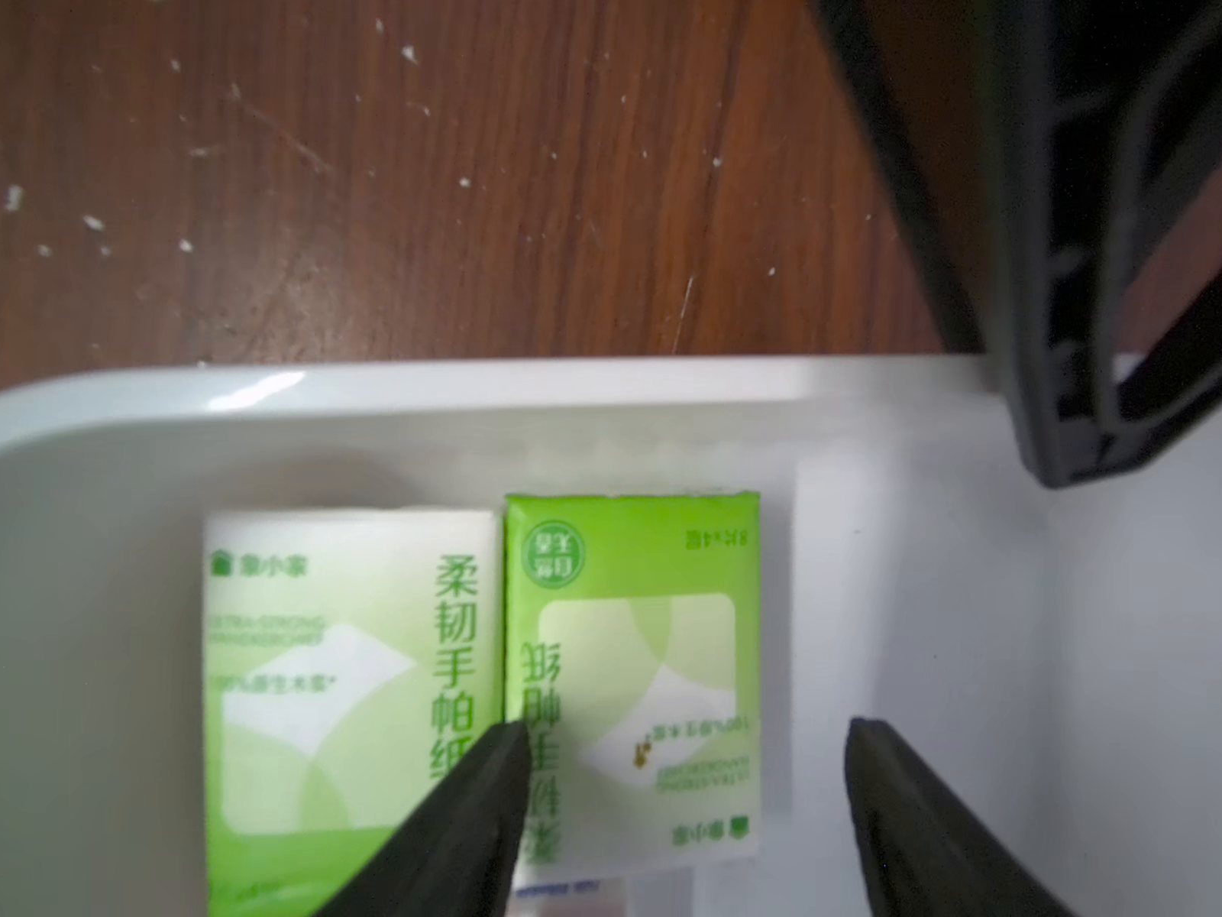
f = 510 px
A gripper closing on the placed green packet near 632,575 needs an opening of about 4.8 cm.
